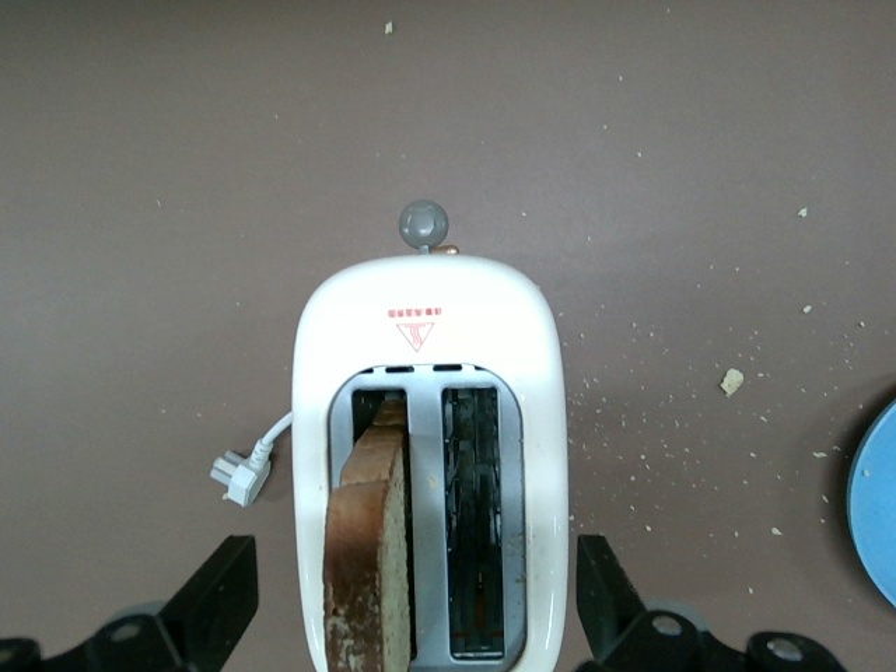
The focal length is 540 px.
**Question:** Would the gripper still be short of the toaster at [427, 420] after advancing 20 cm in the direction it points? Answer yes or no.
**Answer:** No.

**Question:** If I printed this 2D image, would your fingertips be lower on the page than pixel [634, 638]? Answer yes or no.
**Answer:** No.

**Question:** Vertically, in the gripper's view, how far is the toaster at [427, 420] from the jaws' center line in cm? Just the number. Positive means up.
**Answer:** 1.8

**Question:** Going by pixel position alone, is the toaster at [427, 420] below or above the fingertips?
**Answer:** Above.

